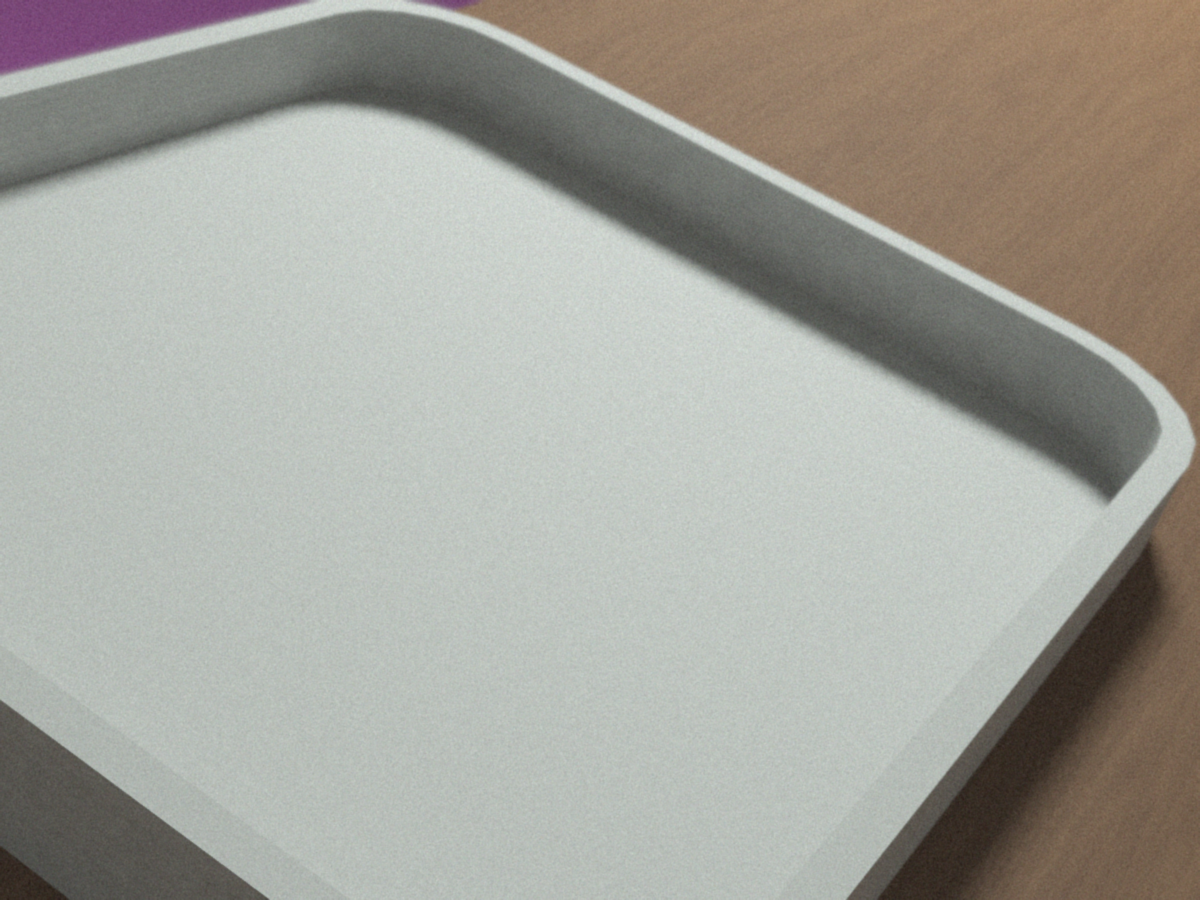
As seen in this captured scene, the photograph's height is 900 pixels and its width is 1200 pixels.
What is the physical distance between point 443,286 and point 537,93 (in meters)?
0.089

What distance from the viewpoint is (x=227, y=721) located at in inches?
11.03

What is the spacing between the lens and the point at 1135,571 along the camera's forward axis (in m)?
0.395

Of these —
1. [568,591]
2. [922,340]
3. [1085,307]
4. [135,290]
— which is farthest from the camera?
[1085,307]

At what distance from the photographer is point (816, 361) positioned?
0.426m

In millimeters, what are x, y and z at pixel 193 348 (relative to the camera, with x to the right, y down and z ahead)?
(-77, -19, 360)

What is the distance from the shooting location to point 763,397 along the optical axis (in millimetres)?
406

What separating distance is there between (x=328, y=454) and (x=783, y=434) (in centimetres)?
10.2

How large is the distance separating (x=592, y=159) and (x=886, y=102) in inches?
5.93

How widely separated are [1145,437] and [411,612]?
0.584 ft

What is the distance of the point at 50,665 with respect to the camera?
279 mm

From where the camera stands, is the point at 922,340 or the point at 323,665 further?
the point at 922,340

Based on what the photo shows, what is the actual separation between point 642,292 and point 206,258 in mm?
99

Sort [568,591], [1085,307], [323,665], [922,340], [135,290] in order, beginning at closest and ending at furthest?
[323,665] < [568,591] < [135,290] < [922,340] < [1085,307]

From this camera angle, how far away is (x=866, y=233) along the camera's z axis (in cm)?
44.1

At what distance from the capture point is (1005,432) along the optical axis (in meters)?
0.424

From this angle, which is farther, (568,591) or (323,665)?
(568,591)

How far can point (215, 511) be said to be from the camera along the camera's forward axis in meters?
0.321

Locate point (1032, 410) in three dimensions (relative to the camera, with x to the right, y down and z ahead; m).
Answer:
(0.099, -0.009, 0.435)

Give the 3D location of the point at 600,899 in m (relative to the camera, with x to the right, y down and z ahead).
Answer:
(0.000, 0.064, 0.271)

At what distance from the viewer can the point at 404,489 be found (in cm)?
34.1

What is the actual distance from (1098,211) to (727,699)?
0.297 m

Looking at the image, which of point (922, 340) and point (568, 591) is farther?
point (922, 340)
